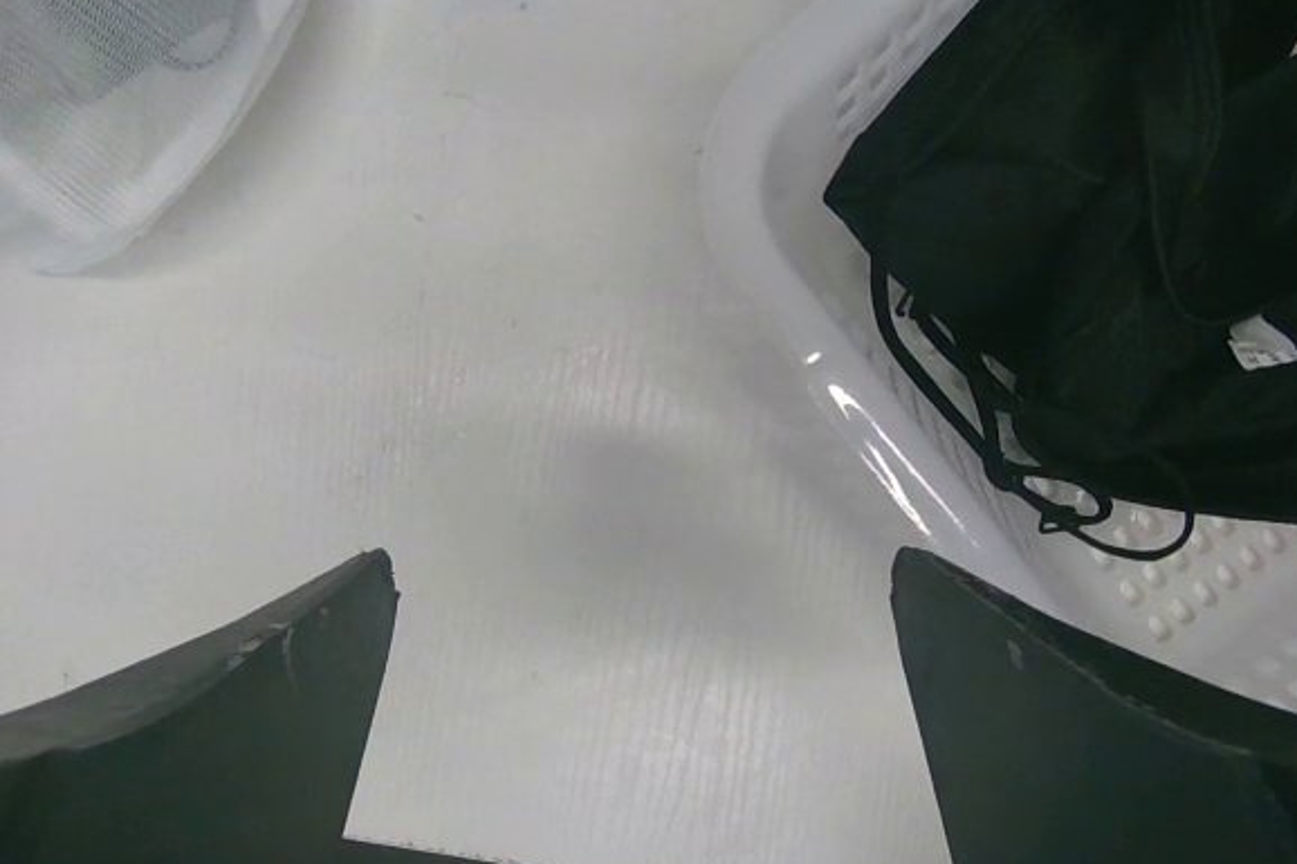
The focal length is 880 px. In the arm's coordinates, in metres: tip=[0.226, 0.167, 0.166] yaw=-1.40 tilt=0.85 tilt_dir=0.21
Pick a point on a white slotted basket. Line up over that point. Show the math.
White slotted basket: pixel (1257, 609)
Going straight down, the gripper lands at: (670, 504)
Error right in the picture ≈ 0.197 m
Error up in the picture ≈ -0.036 m
Picture right, in the arm's axes = (cos(yaw), sin(yaw)) = (cos(-1.40), sin(-1.40)) = (0.170, -0.985)
Picture up, in the arm's axes = (-sin(yaw), cos(yaw)) = (0.985, 0.170)
Move = error right · picture right + error up · picture up = 0.197 · (0.170, -0.985) + (-0.036) · (0.985, 0.170) = (-0.002, -0.200) m
Goal = tip + move = (0.226, 0.167) + (-0.002, -0.200) = (0.224, -0.033) m
Distance to move = √((-0.002)² + (-0.200)²) = 0.200 m
Lined up already (within 0.02 m)? 0.200 ≥ 0.02, so no
